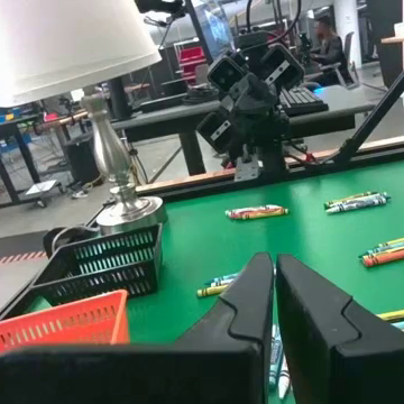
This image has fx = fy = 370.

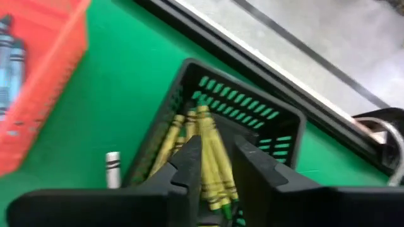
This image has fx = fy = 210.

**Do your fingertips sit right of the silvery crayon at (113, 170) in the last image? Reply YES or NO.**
YES

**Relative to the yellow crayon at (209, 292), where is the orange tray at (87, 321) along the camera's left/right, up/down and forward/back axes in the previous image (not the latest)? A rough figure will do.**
12 cm left; 2 cm down; 6 cm back

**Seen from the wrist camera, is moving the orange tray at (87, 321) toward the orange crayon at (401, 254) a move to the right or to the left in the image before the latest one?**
Right

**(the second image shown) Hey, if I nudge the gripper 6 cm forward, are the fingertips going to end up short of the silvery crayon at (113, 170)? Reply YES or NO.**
NO

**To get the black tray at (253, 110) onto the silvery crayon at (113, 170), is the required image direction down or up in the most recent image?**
Down

